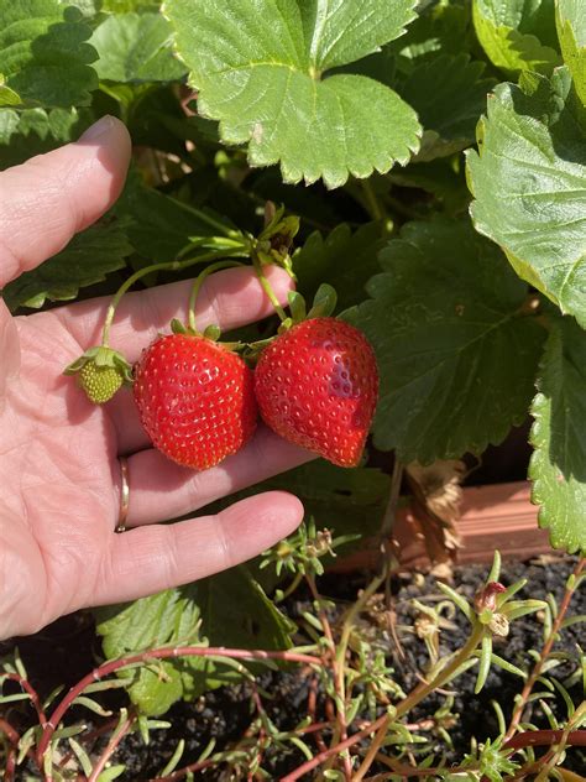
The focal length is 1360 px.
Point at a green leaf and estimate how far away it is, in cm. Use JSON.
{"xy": [448, 342], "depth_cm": 41.3}
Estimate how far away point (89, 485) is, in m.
0.415
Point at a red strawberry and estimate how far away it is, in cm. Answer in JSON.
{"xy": [319, 387], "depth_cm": 37.7}
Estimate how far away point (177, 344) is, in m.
0.382
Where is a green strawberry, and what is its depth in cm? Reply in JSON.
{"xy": [100, 373], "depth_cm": 38.8}
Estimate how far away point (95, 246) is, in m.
0.413
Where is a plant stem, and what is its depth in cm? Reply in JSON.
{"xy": [158, 656], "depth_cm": 38.7}
